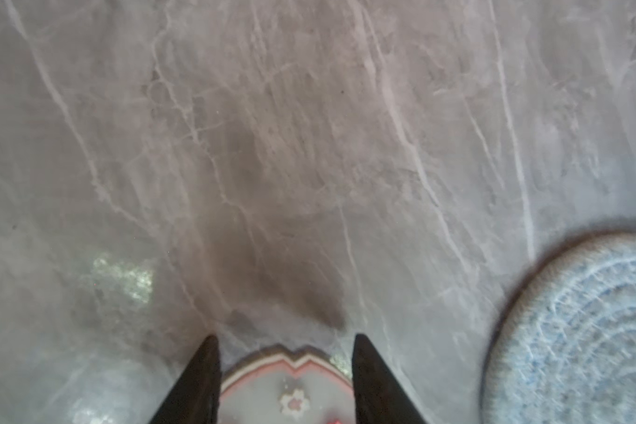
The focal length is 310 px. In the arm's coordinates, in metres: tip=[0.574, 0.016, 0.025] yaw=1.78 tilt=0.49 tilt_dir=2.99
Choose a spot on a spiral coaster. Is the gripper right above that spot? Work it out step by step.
Spiral coaster: pixel (608, 369)
Where the gripper would land: (286, 342)
Offset right in the image ≈ 0.118 m
Offset up in the image ≈ -0.017 m
Image right, in the arm's axes = (cos(yaw), sin(yaw)) = (cos(1.78), sin(1.78)) = (-0.208, 0.978)
Image up, in the arm's axes = (-sin(yaw), cos(yaw)) = (-0.978, -0.208)
Move = offset right · image right + offset up · image up = 0.118 · (-0.208, 0.978) + (-0.017) · (-0.978, -0.208) = (-0.008, 0.119) m
Target = tip + move = (0.574, 0.016) + (-0.008, 0.119) = (0.566, 0.135) m
Distance to move = √((-0.008)² + 0.119²) = 0.119 m
Lined up (within 0.02 m)? 0.119 ≥ 0.02, so no
